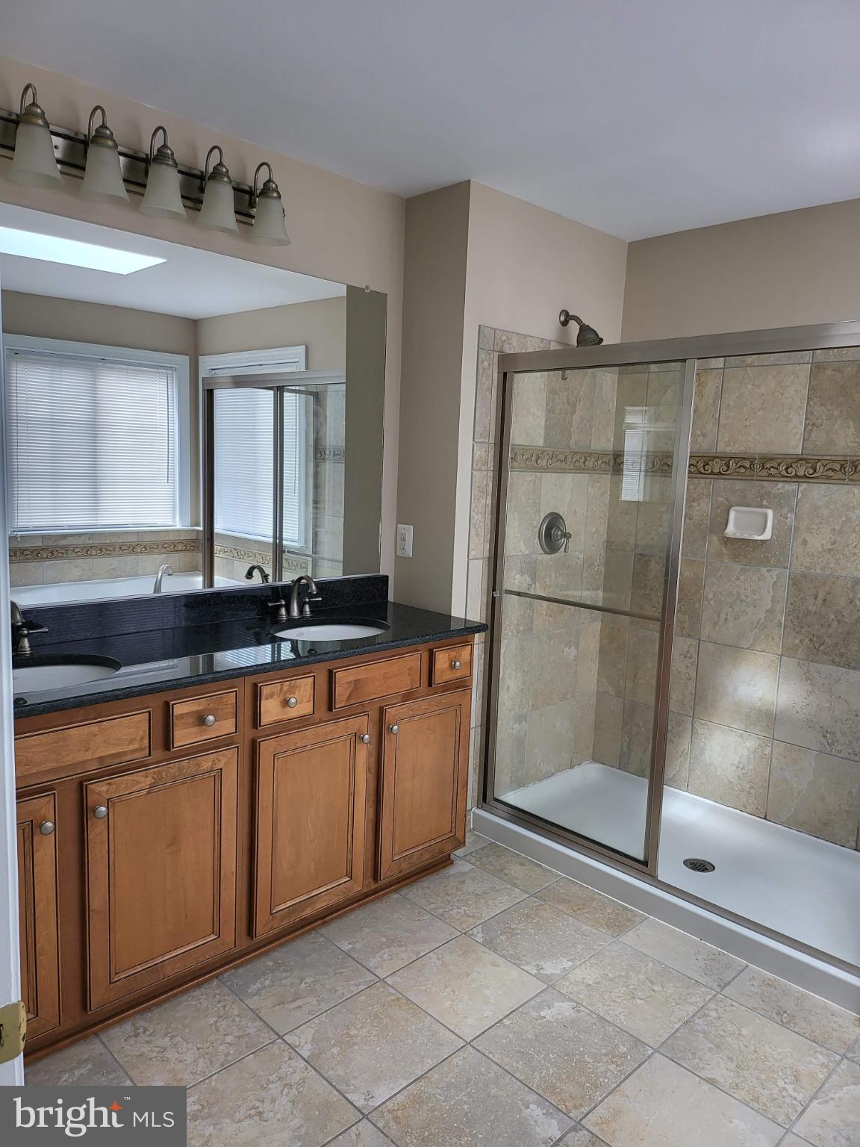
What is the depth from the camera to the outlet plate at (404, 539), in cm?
309.1
